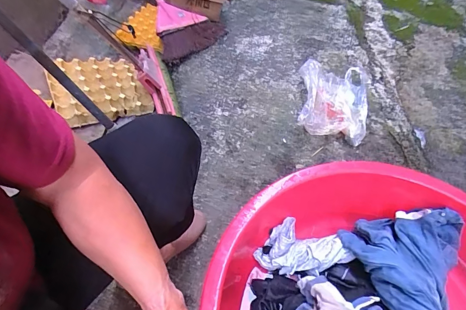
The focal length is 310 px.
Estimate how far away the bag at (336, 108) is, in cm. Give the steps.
Endpoints: (353, 67), (353, 146)
Actual size ≈ 27.9 cm
Size in the image = 146 − 67 = 79 px
Distance = focal length × actual size / size in the image = 310 × 27.9 / 79 = 109.5 cm
